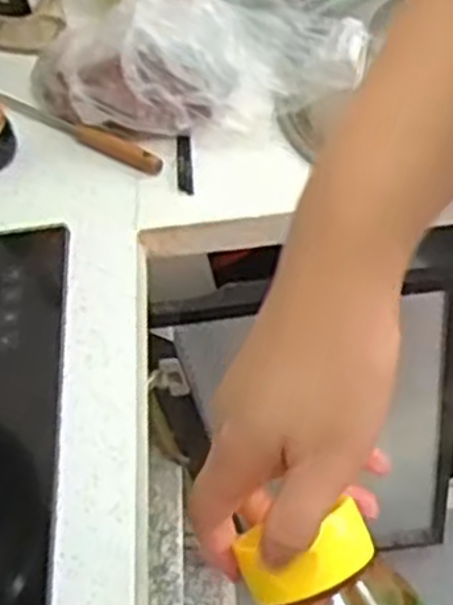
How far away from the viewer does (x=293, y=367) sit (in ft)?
0.921

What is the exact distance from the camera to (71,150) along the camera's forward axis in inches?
36.45

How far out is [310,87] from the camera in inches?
34.19

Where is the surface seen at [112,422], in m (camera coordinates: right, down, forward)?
(-0.092, 0.099, 0.717)

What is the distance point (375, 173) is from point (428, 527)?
1.134 meters

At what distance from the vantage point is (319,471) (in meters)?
0.285

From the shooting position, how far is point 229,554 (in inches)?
13.55

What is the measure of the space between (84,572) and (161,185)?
392 millimetres

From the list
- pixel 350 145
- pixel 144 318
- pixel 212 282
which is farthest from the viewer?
pixel 212 282

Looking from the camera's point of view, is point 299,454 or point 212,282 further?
point 212,282

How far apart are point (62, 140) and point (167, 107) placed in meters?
0.127

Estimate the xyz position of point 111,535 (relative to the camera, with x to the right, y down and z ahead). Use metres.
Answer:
(-0.088, 0.176, 0.652)

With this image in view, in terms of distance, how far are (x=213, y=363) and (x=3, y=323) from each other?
0.571 metres

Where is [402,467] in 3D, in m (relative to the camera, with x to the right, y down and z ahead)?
(0.268, 0.250, 1.294)

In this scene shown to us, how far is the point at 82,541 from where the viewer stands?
2.139ft

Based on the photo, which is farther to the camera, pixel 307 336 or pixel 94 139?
pixel 94 139

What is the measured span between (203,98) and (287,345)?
0.630m

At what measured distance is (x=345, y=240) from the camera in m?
0.273

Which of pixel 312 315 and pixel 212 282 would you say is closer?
pixel 312 315

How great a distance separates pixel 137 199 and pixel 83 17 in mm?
291

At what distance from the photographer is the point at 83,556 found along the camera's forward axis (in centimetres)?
64.3

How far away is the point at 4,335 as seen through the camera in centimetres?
78.2

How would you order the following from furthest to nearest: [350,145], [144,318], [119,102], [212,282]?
[212,282] > [119,102] > [144,318] > [350,145]
